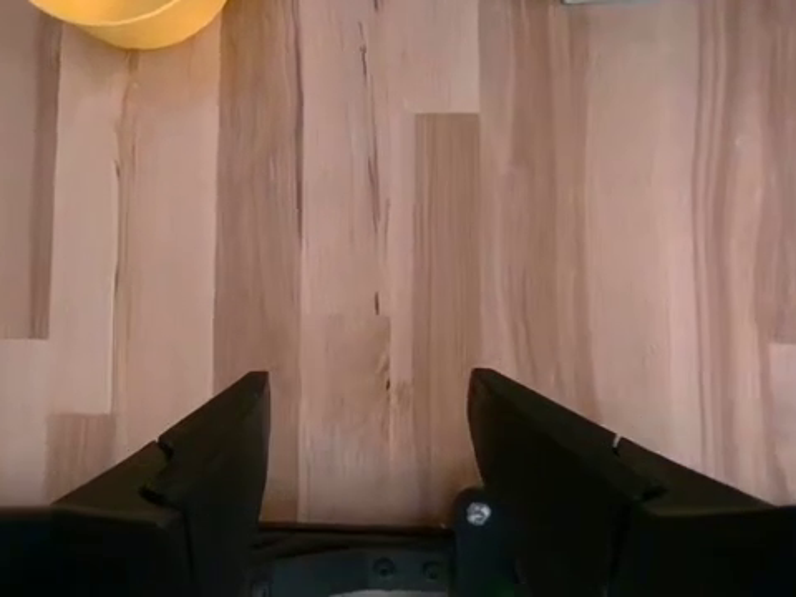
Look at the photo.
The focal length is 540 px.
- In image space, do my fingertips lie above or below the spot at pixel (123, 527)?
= above
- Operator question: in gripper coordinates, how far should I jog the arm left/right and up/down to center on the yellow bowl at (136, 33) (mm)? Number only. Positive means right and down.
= [-99, -85]
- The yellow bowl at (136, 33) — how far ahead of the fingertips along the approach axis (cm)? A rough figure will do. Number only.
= 18
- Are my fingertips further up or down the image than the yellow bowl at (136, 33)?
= down
